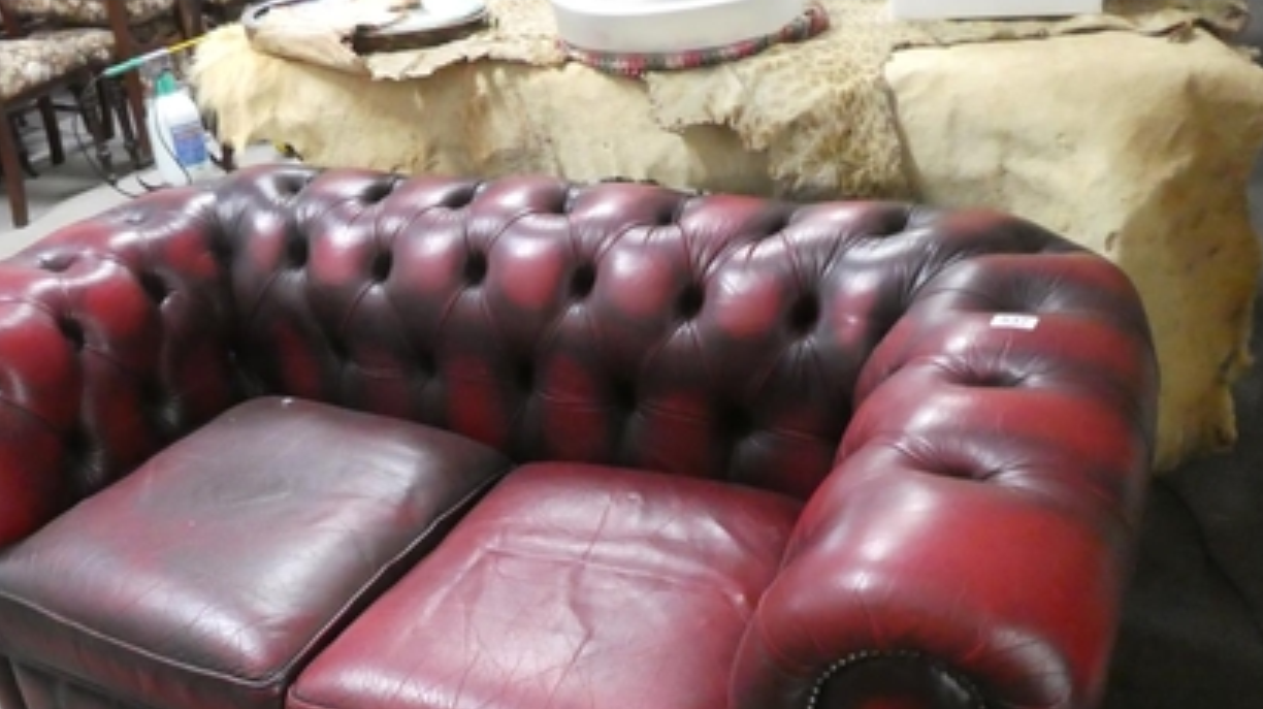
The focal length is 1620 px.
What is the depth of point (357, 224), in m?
2.152
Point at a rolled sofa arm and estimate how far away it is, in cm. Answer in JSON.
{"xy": [939, 611], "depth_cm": 135.8}
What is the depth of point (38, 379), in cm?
206.4
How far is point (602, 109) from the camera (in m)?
2.243
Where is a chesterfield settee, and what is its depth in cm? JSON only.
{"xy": [543, 546], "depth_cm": 189.2}
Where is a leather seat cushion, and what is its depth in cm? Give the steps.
Pixel: (230, 558)
Endpoints: (1, 651), (496, 453)
Size in pixels = √((496 - 1)² + (651 - 453)²) = 533 px
Actual size ≈ 64.8 cm
Depth = focal length · actual size / size in pixels = 1620 · 64.8 / 533 = 197.0 cm
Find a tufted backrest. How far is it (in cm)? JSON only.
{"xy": [428, 323], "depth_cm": 210.2}
